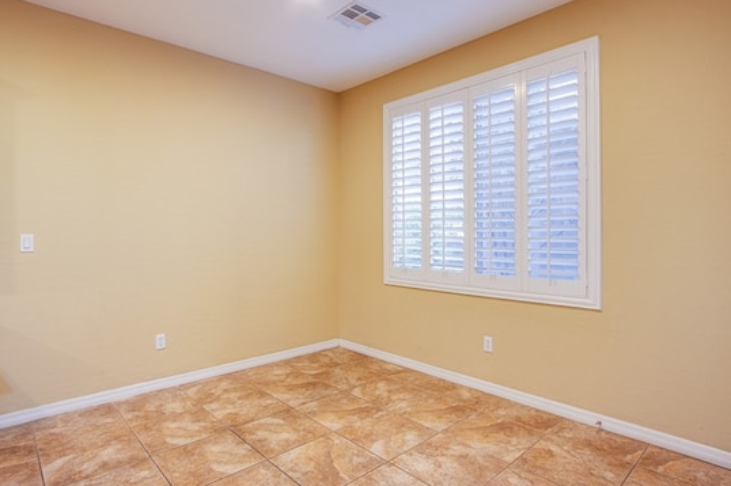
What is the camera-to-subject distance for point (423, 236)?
3.72m

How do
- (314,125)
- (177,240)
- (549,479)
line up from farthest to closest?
(314,125), (177,240), (549,479)

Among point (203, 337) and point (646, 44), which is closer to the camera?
point (646, 44)

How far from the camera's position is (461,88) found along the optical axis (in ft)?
11.0

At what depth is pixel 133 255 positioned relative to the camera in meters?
3.19

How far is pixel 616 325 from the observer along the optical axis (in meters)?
2.57

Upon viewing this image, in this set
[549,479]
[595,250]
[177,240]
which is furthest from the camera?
[177,240]

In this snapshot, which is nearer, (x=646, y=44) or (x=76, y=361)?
(x=646, y=44)

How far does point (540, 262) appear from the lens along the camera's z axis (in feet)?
9.47

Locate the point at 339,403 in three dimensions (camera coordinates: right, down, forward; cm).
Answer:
(-19, 117, 305)

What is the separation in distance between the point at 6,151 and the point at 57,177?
12.0 inches

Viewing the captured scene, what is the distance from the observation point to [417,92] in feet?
12.2

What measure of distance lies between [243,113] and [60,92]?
1374mm

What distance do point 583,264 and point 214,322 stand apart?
2.95 m

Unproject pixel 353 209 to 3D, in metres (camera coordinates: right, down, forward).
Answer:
(-0.12, -0.36, 4.42)

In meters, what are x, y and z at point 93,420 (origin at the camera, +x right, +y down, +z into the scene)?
(-1.81, 1.17, 2.79)

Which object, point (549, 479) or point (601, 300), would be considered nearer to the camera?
point (549, 479)

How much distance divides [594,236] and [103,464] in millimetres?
3134

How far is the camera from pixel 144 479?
212cm

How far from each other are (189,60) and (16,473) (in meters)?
3.01

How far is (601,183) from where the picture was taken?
2.59m

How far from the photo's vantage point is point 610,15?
8.31 feet

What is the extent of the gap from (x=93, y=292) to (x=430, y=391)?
262 cm
